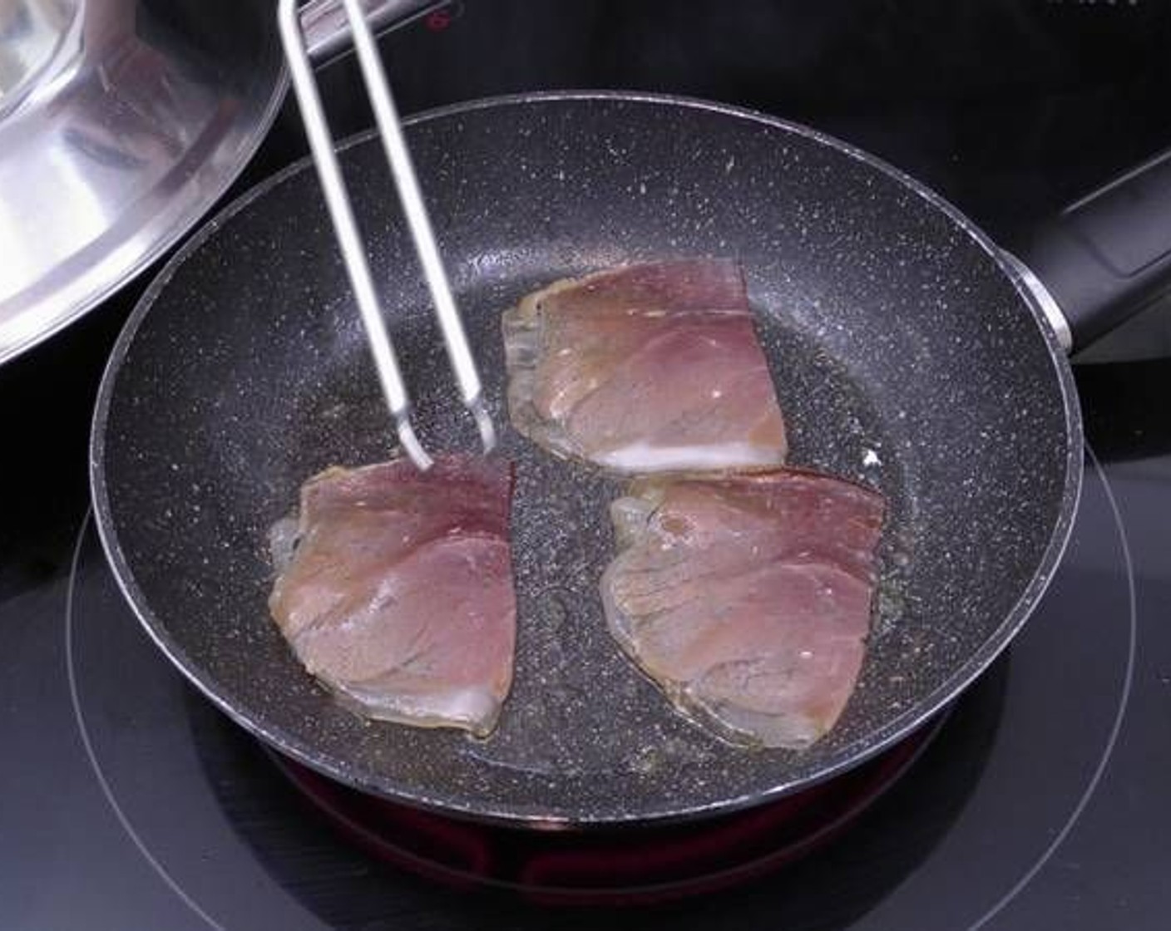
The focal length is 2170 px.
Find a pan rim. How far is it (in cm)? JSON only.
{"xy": [659, 814], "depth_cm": 52.7}
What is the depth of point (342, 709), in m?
0.600
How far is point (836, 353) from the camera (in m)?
0.703
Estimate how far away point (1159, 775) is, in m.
0.587
